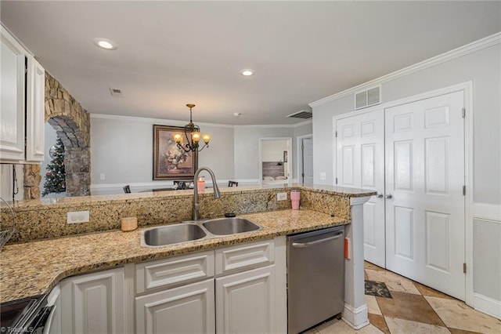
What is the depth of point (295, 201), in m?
2.229
